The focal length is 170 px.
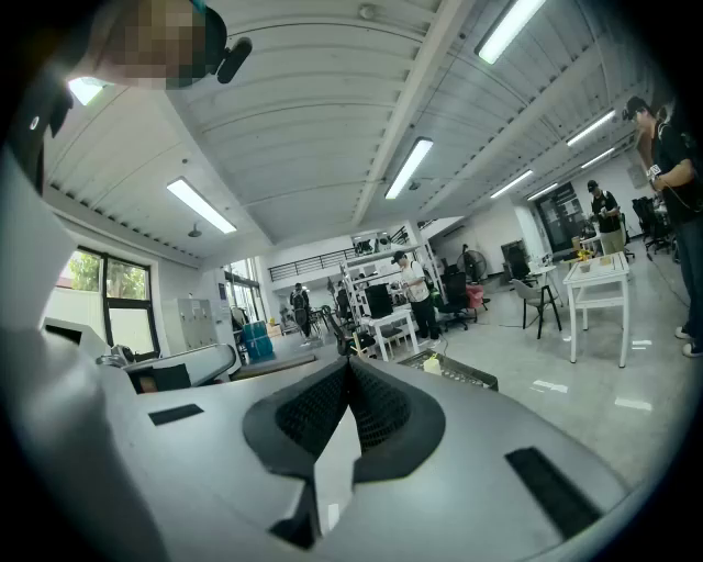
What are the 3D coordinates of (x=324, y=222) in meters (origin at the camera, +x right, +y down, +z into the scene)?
(-0.566, -1.148, 3.363)

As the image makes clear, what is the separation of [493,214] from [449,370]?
5.651 metres

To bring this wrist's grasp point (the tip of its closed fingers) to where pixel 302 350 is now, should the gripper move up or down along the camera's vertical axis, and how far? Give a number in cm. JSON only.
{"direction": "down", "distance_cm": 164.0}

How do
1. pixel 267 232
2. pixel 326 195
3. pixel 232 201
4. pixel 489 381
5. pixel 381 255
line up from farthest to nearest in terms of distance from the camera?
pixel 381 255, pixel 267 232, pixel 326 195, pixel 232 201, pixel 489 381

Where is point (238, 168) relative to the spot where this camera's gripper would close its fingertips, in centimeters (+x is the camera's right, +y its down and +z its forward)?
(-123.8, -125.3, 132.6)

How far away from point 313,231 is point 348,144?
213.8cm

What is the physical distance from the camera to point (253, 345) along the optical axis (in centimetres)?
363.2

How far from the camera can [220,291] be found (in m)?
3.733

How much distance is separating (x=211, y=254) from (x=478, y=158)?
18.137 feet

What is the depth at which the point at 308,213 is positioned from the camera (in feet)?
9.385

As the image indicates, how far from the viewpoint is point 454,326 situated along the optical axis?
9.303ft

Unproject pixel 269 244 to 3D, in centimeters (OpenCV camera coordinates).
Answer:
(-171.2, -68.3, 323.3)

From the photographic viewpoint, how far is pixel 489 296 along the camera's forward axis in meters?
3.765

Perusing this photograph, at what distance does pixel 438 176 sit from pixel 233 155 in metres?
3.229

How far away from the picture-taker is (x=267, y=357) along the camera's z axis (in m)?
3.496

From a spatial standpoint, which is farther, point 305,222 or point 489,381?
point 305,222

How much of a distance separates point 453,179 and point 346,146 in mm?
2441

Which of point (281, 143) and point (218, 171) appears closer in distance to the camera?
point (218, 171)

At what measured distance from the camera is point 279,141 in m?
1.314

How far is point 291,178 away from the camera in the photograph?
1.897m

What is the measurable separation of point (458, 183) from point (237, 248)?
479.6 centimetres

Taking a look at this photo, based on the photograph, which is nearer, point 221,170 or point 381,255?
point 221,170

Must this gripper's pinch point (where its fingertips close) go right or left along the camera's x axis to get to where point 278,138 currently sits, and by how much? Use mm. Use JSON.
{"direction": "left", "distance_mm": 718}

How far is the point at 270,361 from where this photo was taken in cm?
313.3

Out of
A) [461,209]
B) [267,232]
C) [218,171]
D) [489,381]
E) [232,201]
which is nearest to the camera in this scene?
[489,381]

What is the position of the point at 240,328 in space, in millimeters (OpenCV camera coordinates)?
(-3115, 1454, 4019)

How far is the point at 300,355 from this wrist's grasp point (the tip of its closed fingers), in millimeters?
3666
